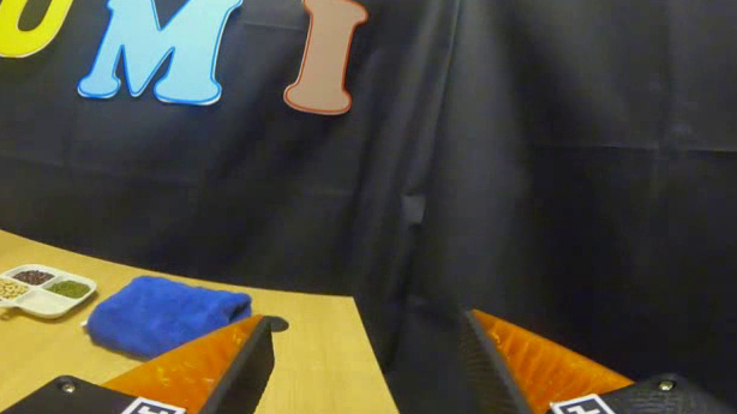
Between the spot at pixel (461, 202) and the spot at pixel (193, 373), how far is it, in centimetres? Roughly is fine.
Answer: About 69 cm
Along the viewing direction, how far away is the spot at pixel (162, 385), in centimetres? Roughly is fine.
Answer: About 9 cm
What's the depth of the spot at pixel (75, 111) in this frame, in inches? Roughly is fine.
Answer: About 27 in
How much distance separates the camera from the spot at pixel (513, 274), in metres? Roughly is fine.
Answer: About 0.64 m
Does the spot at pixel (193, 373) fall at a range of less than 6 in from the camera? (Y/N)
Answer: Y
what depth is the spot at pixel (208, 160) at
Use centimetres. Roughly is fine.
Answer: About 77 cm
